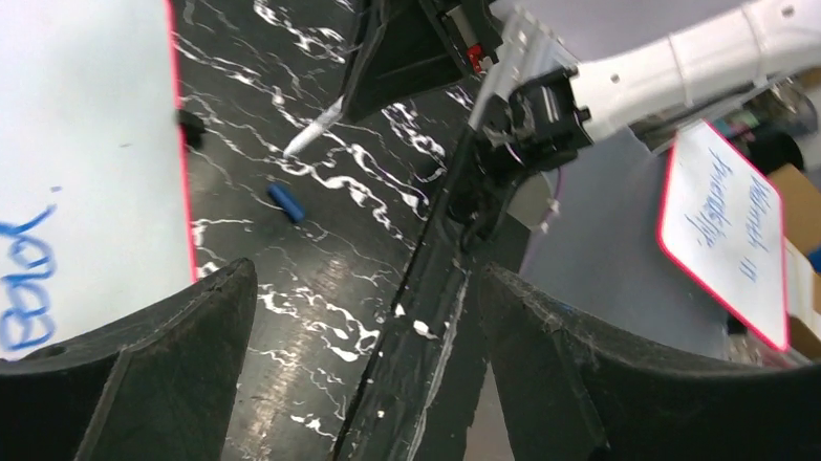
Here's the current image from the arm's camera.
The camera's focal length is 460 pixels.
The marker seen at (329, 117) within 20 cm of the fingers' ends? Return JSON.
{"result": true}
The whiteboard seen at (64, 246) within 40 cm of the fingers' ends? Return JSON.
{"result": true}
